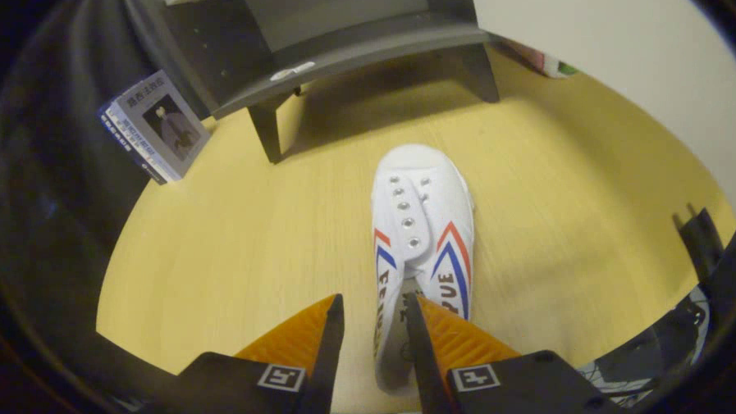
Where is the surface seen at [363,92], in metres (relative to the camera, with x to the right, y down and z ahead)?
(-0.011, -0.222, 0.417)

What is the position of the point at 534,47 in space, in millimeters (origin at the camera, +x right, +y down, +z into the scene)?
(141, -158, 158)

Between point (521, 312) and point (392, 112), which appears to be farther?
point (392, 112)

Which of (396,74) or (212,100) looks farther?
(396,74)

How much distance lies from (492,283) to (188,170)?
1.826 feet

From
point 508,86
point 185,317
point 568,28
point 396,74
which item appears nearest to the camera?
point 568,28

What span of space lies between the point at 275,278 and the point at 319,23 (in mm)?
521

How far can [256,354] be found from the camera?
8.6 cm

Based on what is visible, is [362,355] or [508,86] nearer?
[362,355]

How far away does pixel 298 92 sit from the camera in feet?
1.57

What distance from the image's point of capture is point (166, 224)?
0.37 metres

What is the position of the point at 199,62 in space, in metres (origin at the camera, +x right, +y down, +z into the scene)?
(-0.205, -0.192, 0.227)

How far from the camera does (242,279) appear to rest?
0.850 ft

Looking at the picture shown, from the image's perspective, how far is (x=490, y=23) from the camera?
0.20 metres

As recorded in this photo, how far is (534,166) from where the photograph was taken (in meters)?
0.23

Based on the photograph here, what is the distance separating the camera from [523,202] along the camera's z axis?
21.7cm

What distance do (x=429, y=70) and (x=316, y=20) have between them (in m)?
0.26

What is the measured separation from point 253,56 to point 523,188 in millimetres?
445

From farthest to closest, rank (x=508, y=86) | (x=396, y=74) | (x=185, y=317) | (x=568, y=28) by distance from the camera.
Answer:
(x=396, y=74), (x=508, y=86), (x=185, y=317), (x=568, y=28)

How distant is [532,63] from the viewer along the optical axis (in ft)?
1.11

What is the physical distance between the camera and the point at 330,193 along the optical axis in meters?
0.29

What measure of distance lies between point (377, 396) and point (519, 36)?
369 millimetres

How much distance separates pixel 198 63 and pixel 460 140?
13.10 inches
